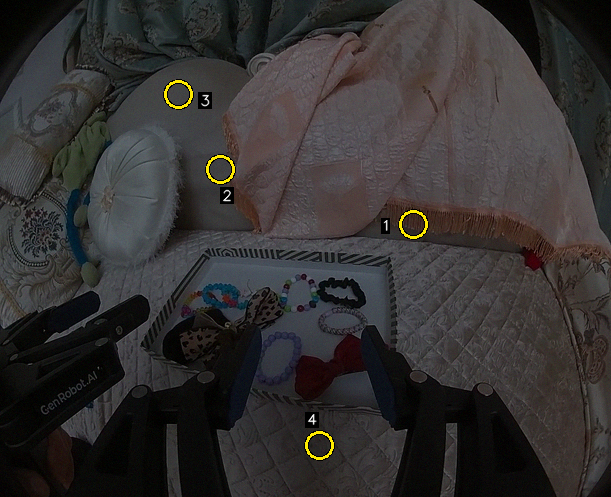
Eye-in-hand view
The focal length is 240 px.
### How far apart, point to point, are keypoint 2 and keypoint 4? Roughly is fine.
22 inches

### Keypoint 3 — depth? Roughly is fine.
16 inches

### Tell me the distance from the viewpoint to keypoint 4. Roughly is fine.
8 inches

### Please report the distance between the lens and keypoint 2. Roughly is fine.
19 inches

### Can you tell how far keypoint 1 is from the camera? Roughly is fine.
15 inches

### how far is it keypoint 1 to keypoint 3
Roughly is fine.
25 inches

